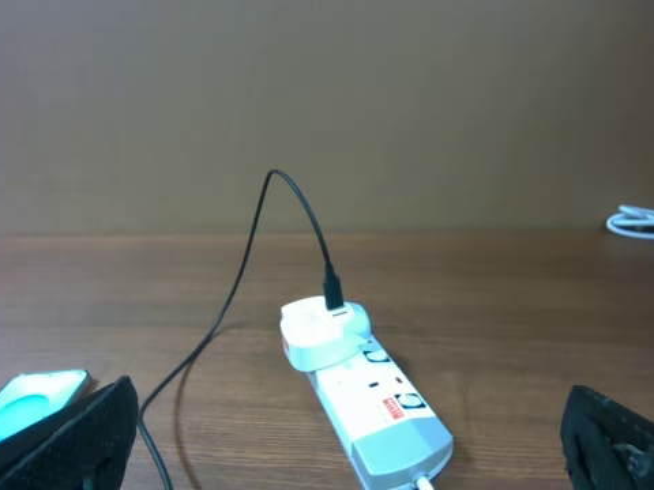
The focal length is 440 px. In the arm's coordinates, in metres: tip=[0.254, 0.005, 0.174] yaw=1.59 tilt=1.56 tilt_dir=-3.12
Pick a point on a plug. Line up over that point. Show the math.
Plug: at (324, 334)
Going straight down, the gripper lands: below the image
Gap right in the image ≈ -0.025 m
Gap up in the image ≈ 0.207 m
Image right, in the arm's axes = (cos(yaw), sin(yaw)) = (cos(1.59), sin(1.59)) = (-0.019, 1.000)
Image up, in the arm's axes = (-sin(yaw), cos(yaw)) = (-1.000, -0.019)
Move = gap right × image right + gap up × image up = -0.025 × (-0.019, 1.000) + 0.207 × (-1.000, -0.019) = (-0.207, -0.029) m
New position = tip + move = (0.254, 0.005) + (-0.207, -0.029) = (0.047, -0.024) m
Distance to move = √((-0.207)² + (-0.029)²) = 0.209 m
Lined up to begin with (within 0.02 m)? 0.209 ≥ 0.02, so no
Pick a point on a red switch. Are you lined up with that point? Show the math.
Red switch: at (410, 400)
Going straight down, the gripper lands: below the image
Gap right in the image ≈ 0.036 m
Gap up in the image ≈ 0.167 m
Image right, in the arm's axes = (cos(yaw), sin(yaw)) = (cos(1.59), sin(1.59)) = (-0.019, 1.000)
Image up, in the arm's axes = (-sin(yaw), cos(yaw)) = (-1.000, -0.019)
Move = gap right × image right + gap up × image up = 0.036 × (-0.019, 1.000) + 0.167 × (-1.000, -0.019) = (-0.168, 0.033) m
New position = tip + move = (0.254, 0.005) + (-0.168, 0.033) = (0.086, 0.038) m
Distance to move = √((-0.168)² + 0.033²) = 0.171 m
Lined up (within 0.02 m)? 0.171 ≥ 0.02, so no
